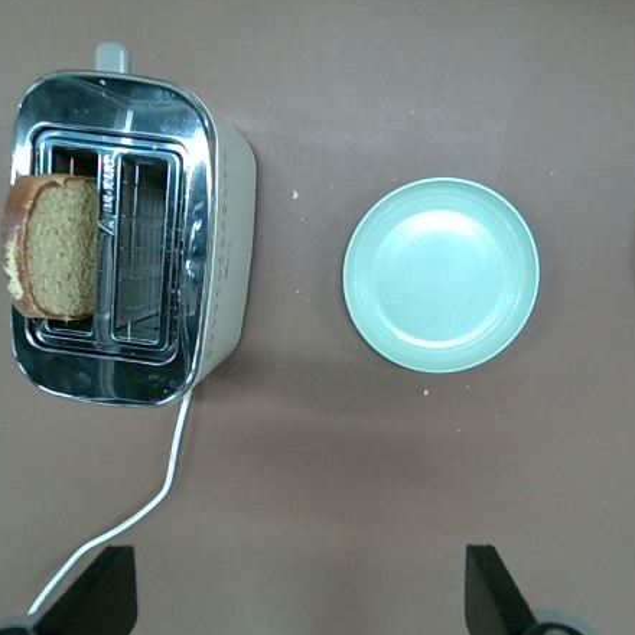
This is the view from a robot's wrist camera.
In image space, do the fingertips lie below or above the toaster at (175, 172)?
below
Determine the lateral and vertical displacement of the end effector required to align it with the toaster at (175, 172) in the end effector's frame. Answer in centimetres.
left 11 cm / up 17 cm
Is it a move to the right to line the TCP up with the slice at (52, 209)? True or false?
false
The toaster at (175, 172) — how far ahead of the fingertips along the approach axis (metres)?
0.26 m
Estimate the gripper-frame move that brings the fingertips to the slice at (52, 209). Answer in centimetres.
left 19 cm / up 14 cm / forward 24 cm
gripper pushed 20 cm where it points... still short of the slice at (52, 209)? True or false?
true
